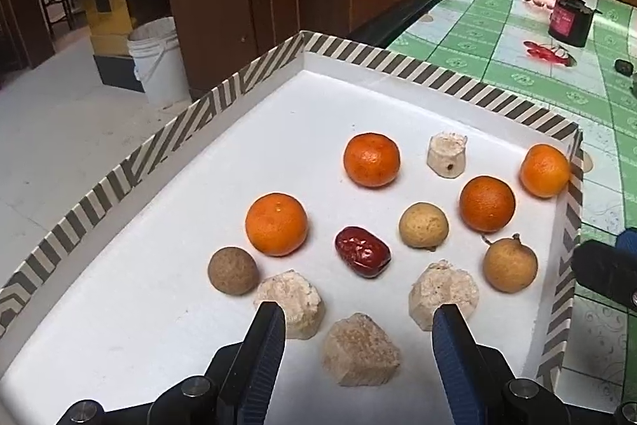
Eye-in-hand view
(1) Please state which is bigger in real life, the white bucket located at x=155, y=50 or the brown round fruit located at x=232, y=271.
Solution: The white bucket
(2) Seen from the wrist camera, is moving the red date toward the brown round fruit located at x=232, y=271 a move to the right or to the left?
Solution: Left
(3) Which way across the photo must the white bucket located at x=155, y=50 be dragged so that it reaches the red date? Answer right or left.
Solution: Right
